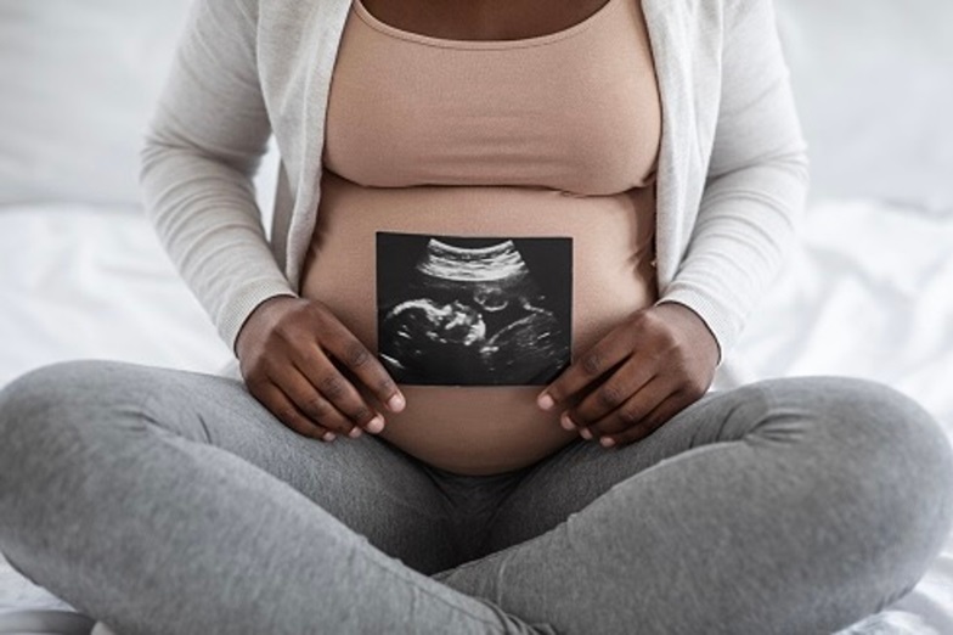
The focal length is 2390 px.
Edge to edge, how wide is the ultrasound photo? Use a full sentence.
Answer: The ultrasound photo is approximately 0.12 m in width.
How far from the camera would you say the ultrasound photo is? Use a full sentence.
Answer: The camera is separated from the ultrasound photo by 1.47 m.
